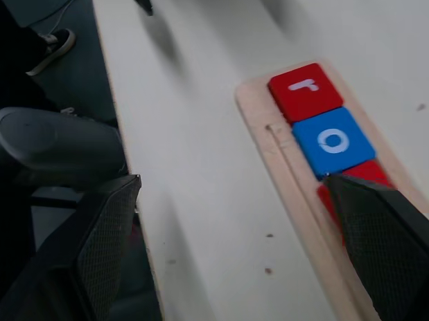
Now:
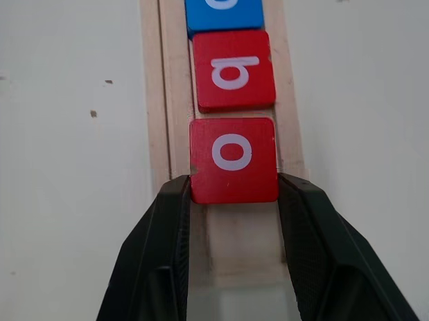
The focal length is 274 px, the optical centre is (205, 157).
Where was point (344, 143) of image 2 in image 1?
out of view
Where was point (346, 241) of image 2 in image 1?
on the gripper
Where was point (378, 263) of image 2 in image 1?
on the gripper
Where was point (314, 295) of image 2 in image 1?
on the gripper
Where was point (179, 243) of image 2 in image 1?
on the gripper
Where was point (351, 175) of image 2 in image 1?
out of view
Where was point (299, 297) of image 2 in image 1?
on the gripper
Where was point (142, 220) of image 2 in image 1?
on the gripper
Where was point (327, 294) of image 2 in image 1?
on the gripper
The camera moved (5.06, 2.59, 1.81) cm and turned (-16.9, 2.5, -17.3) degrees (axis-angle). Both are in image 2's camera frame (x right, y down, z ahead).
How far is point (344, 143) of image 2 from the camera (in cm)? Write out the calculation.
In image 1: out of view, so can't triangulate
Depth ≈ 12.4 cm
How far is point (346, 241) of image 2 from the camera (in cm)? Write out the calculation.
In image 1: it moves with the camera, so can't triangulate
Depth ≈ 6.3 cm
